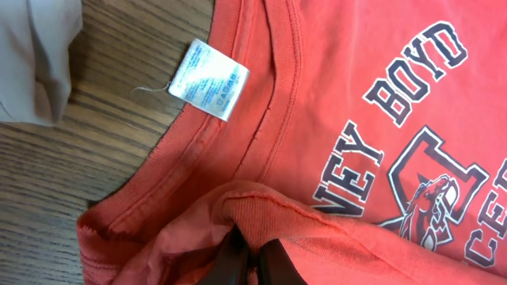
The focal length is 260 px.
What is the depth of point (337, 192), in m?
0.185
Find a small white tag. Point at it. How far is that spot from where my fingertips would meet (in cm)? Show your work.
Where the fingertips would meet: at (252, 234), depth ≈ 9.5 cm
Small white tag: at (208, 82), depth ≈ 14.4 cm
Forward = object depth - fingertip depth = 14.4 - 9.5 = 4.9 cm
Right of the fingertips ≈ -2.5 cm
Down from the fingertips ≈ -6.8 cm
Straight-line distance = √(forward² + right² + down²) = √(4.9² + (-2.5)² + (-6.8)²) = 8.7 cm
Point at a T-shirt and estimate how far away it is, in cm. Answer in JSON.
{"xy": [361, 130], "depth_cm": 18.4}
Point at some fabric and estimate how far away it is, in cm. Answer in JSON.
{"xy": [41, 24], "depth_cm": 9.5}
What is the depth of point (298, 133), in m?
0.168
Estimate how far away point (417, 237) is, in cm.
22.0
